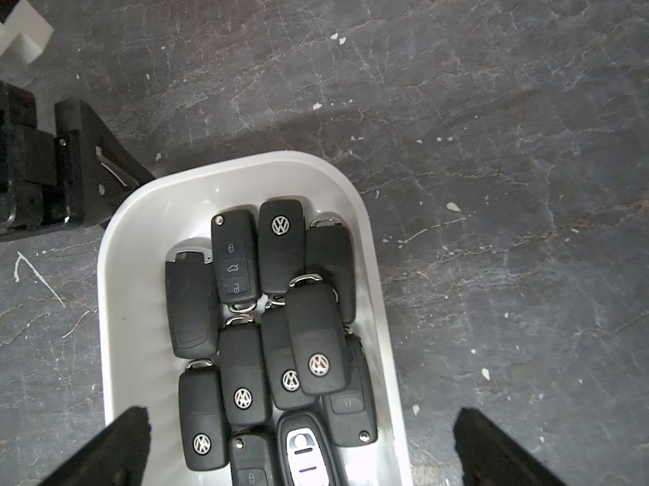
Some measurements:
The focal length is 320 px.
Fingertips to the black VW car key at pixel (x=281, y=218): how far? approx. 14.3 centimetres
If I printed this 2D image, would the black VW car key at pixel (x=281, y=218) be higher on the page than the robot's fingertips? yes
